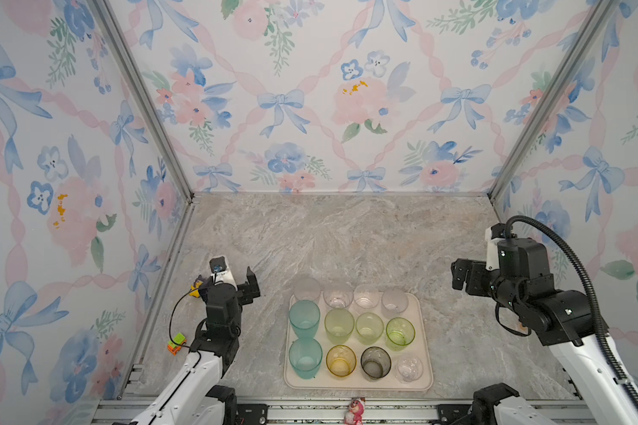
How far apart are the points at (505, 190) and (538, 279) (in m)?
0.85
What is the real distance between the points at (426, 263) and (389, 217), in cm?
22.3
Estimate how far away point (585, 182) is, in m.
0.85
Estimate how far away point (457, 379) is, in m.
0.82
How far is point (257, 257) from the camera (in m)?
1.06
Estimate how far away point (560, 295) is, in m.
0.48
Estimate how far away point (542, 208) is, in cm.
102.2
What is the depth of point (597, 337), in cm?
42.9
